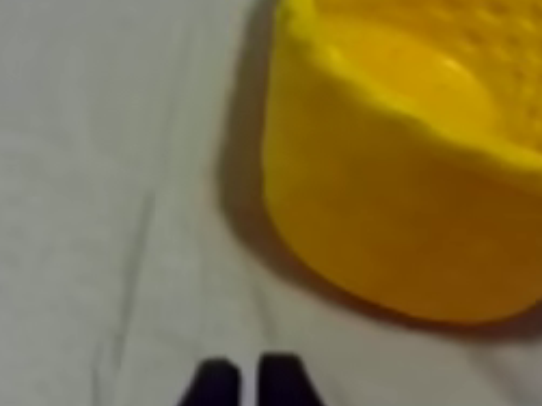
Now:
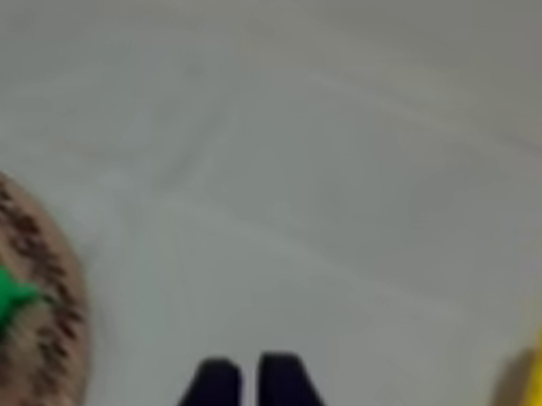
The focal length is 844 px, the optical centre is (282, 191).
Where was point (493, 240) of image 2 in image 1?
out of view
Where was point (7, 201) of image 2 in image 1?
out of view
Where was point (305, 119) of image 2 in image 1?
out of view
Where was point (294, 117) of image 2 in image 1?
out of view
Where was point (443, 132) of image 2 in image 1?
out of view
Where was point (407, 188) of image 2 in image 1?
out of view
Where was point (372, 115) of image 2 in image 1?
out of view
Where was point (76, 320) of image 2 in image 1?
out of view
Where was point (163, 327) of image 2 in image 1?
out of view
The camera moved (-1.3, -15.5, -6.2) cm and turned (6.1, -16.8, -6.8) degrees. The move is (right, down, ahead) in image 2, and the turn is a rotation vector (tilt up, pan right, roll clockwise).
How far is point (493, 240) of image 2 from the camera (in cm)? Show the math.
Match in image 1: out of view, so can't triangulate
Depth by eye ≈ 57.5 cm
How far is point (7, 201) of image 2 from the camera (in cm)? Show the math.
Match in image 1: out of view, so can't triangulate
Depth by eye ≈ 48.4 cm
